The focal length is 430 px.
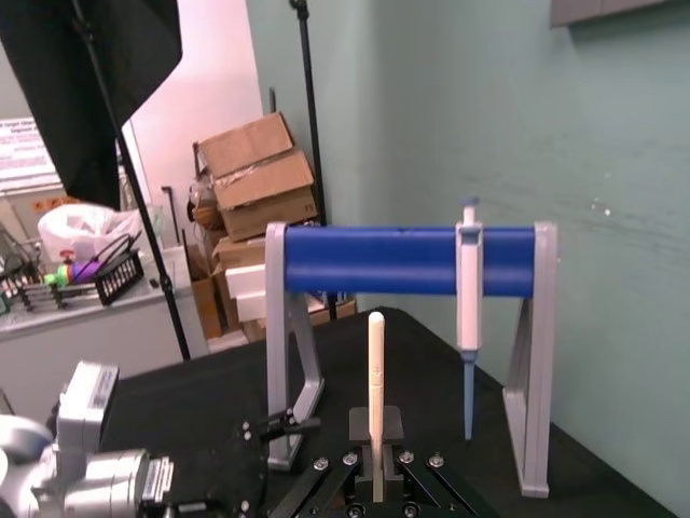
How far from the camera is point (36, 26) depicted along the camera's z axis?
33.95 inches

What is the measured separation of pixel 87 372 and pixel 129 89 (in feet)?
3.15

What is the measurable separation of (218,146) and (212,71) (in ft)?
3.11

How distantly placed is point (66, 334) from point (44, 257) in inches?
13.88

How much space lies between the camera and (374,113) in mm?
1326

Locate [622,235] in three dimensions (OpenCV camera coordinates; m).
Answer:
(0.442, -0.049, 0.681)

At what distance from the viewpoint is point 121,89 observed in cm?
99.2

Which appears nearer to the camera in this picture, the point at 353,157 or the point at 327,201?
the point at 353,157

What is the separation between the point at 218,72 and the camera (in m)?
2.37

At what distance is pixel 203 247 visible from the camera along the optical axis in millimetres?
2425

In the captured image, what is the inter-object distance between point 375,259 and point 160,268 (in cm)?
81.2

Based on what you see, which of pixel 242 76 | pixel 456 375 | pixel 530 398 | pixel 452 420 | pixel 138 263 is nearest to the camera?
pixel 530 398

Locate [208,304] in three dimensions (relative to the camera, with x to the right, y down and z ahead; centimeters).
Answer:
(-72.8, 20.2, 219.5)

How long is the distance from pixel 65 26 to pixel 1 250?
74.3 centimetres

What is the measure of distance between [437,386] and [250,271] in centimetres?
124.2

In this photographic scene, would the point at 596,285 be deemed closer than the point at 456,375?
No

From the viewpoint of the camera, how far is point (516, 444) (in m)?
0.49

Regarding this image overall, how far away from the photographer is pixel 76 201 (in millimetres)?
1497

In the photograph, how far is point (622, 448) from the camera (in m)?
0.77

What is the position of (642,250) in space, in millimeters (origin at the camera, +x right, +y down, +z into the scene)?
(457, -23, 657)

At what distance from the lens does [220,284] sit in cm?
181.0

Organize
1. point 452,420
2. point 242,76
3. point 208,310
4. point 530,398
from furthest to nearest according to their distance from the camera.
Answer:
point 242,76 → point 208,310 → point 452,420 → point 530,398

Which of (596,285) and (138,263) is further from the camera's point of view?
(138,263)
